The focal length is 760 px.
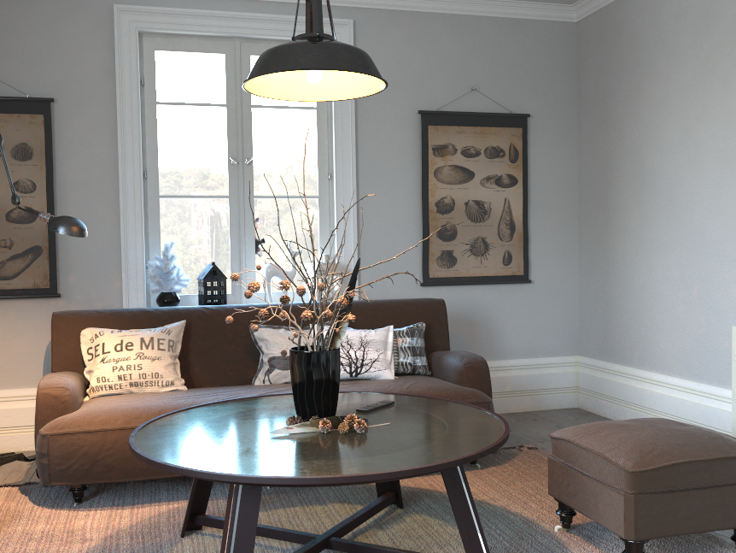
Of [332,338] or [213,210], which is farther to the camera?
[213,210]

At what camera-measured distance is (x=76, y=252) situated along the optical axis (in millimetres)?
4388

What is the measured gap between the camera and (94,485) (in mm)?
3585

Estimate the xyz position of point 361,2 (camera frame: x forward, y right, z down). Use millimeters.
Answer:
(4798, -41, -1723)

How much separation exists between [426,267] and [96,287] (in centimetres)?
205

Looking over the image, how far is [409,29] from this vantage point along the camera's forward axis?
491 centimetres

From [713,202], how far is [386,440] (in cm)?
254

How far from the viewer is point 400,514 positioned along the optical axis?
10.2ft

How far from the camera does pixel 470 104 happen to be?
504 cm

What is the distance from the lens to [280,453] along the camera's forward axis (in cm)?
228

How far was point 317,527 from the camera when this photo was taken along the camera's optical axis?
297 cm

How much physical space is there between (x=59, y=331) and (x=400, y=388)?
174 centimetres

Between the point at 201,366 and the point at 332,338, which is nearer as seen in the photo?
the point at 332,338

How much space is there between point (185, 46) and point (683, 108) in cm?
290

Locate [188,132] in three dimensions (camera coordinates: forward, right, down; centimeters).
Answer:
(459, -109, -87)

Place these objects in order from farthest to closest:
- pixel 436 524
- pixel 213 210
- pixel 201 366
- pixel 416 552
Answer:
pixel 213 210, pixel 201 366, pixel 436 524, pixel 416 552

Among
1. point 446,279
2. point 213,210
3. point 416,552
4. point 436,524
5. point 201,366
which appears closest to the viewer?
point 416,552

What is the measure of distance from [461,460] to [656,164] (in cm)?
293

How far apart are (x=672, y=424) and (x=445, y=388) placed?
117 cm

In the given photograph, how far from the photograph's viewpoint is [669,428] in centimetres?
269

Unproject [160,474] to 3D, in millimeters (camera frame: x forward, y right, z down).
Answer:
(3243, -896, 854)

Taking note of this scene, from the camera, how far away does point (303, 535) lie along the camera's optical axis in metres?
2.69
